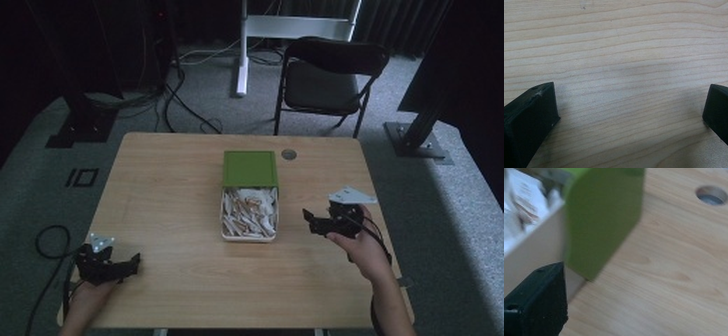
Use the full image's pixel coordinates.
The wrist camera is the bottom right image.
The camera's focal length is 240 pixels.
Input: Compared to the box wall at pixel (529, 253), how much farther from the lens is pixel (603, 305)? Round it.
Output: The gap is 8 centimetres.
Input: Compared to pixel (634, 271), how much farther from the lens is pixel (679, 180)? Round it.
Output: The gap is 12 centimetres.
Input: Compared to pixel (577, 171), how much farther from the lens is pixel (642, 294)? Round it.
Output: The gap is 8 centimetres.
Input: Compared to pixel (625, 180), how much farther from the lens is pixel (707, 209)? Round it.
Output: The gap is 10 centimetres.
